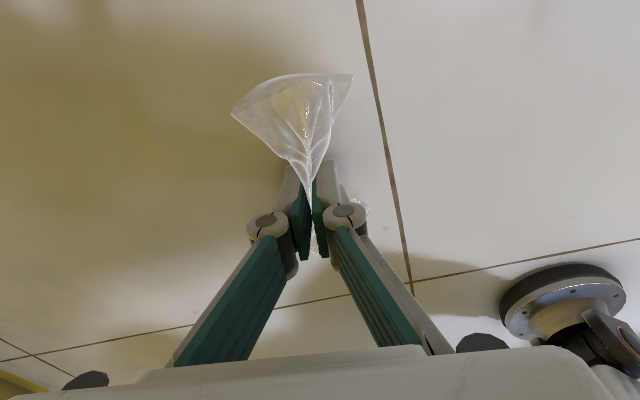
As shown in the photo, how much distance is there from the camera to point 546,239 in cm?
24.8

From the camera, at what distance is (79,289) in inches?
10.66

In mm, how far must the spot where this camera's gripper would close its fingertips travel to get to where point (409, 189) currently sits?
74

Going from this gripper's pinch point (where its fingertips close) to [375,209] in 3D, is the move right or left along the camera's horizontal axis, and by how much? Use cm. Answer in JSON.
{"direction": "right", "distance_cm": 4.2}

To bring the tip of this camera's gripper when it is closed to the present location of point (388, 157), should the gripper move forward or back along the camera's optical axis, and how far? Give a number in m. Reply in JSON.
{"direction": "forward", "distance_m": 0.023}

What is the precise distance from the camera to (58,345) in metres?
0.330

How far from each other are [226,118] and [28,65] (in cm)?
9.4

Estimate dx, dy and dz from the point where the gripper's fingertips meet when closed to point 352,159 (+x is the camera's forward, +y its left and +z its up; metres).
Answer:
(0.024, -0.024, 0.021)

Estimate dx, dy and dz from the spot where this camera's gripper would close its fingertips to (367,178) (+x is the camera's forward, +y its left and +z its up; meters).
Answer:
(0.033, -0.034, 0.010)

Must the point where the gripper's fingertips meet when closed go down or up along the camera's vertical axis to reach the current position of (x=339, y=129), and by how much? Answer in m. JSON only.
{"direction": "up", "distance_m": 0.036}

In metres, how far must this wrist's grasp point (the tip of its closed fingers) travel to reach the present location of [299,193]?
0.027

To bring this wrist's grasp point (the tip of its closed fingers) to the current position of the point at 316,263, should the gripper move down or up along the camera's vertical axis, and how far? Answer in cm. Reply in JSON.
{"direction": "down", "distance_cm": 5.5}

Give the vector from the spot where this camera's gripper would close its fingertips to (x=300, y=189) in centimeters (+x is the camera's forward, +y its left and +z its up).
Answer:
(-2.2, 0.5, 0.1)

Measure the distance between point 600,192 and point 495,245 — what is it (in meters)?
0.075

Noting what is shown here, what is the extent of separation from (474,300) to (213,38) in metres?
0.297

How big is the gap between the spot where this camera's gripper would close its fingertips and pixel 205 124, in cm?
7.1

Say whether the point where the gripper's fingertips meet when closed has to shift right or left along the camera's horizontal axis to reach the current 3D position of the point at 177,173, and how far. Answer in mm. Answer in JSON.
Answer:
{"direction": "left", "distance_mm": 84}

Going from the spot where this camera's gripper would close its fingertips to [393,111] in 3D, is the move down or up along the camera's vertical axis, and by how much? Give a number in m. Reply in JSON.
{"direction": "up", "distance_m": 0.044}

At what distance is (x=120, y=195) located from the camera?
0.683ft

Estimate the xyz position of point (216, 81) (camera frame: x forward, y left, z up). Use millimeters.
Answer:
(163, 52, 60)
